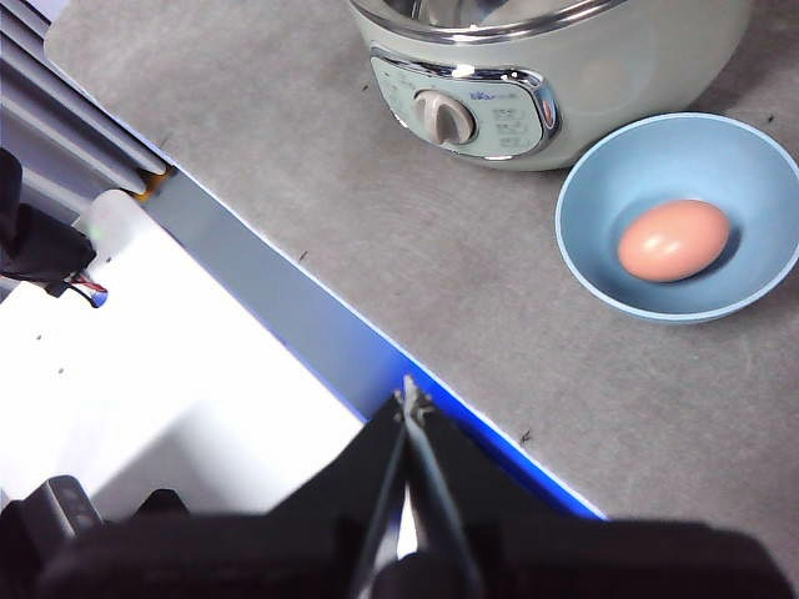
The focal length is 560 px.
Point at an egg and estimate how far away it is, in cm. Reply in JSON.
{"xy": [676, 240], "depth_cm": 30.4}
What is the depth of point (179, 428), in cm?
42.9
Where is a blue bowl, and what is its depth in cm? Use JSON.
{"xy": [712, 159], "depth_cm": 32.3}
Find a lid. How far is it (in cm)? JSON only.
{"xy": [497, 24], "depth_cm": 27.6}
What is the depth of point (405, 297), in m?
0.398
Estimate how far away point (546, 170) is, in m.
0.394
